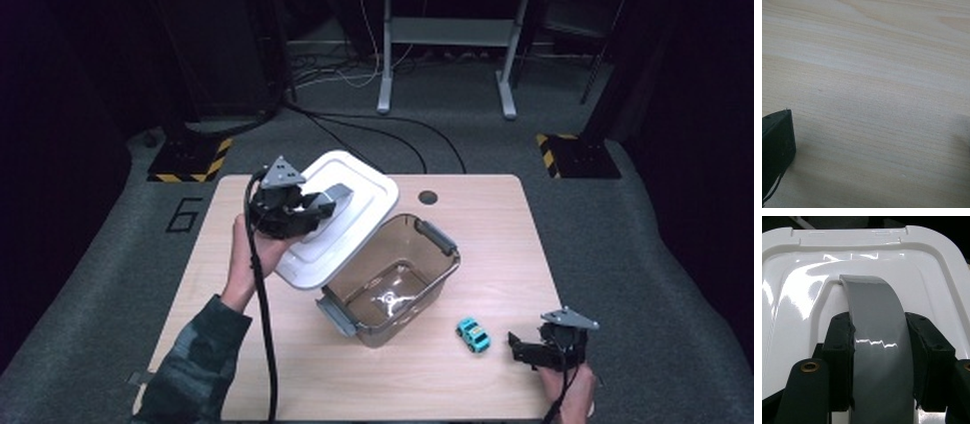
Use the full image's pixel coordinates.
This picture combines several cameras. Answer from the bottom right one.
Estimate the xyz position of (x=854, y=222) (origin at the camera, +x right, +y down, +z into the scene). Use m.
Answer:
(-0.105, -0.880, 2.050)

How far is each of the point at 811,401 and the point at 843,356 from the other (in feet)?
0.073

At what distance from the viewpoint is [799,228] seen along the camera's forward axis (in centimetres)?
203.6

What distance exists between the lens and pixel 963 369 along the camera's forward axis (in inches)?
2.85

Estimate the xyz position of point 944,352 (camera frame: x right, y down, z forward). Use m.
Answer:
(0.026, 0.011, 0.077)

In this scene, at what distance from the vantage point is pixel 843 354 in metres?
0.077

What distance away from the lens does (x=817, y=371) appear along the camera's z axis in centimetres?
7.0

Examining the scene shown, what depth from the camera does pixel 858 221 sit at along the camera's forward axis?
2058mm

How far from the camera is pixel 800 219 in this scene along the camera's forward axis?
2.045 m

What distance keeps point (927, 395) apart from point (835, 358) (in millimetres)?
35

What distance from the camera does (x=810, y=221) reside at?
209.2 centimetres

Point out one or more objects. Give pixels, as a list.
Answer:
- lid handle [875, 307]

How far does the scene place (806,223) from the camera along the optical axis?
2.013m
